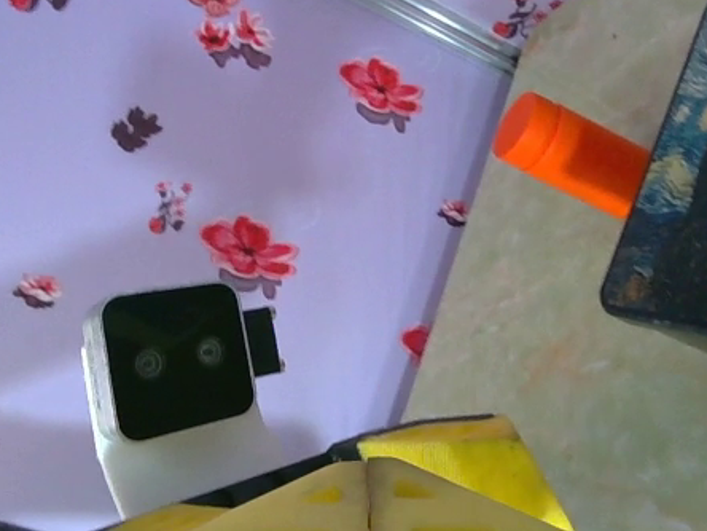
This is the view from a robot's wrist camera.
[request] What distance is pixel <74, 412> from the camera at? Report lengths in centimeters.
[reply] 67.0
[request] Would pixel <642, 295> be farther from the viewpoint than pixel <155, 99>? Yes or no?
[reply] no
[request] How far is pixel <339, 520> from where the picture was taken? Report lengths in centimeters.
[reply] 7.3
[request] what is distance of pixel <489, 468> to the camera
Report lengths in centimeters.
[reply] 13.0
[request] what is distance of pixel <314, 115> to the camera
Report lengths in centimeters.
[reply] 78.4
[request] what depth is pixel <621, 472> at
Report lengths in centimeters.
[reply] 36.4
[request] How far are pixel <621, 472> and pixel <74, 412> from each other? Report lengths in centimeters.
[reply] 55.2
